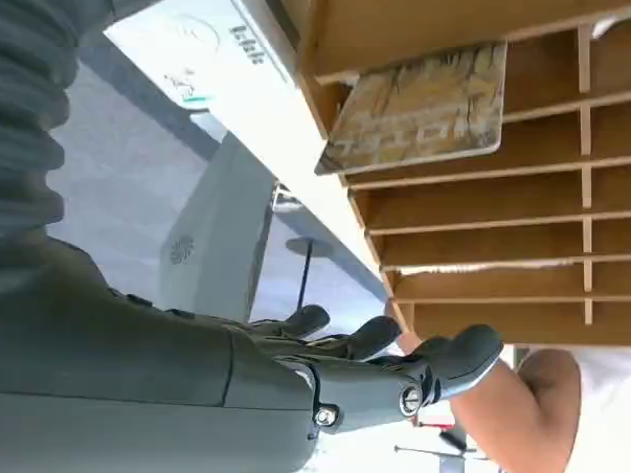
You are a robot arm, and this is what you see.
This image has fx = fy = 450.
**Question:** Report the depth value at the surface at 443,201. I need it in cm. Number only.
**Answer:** 20.9

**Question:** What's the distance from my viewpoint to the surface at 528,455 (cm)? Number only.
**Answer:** 60.0

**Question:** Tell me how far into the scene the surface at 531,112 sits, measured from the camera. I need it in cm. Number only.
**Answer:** 15.4

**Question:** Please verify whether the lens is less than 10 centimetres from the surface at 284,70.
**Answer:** no

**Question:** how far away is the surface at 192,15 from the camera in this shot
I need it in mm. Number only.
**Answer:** 208

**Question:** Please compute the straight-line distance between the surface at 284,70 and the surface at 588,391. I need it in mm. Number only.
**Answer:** 642

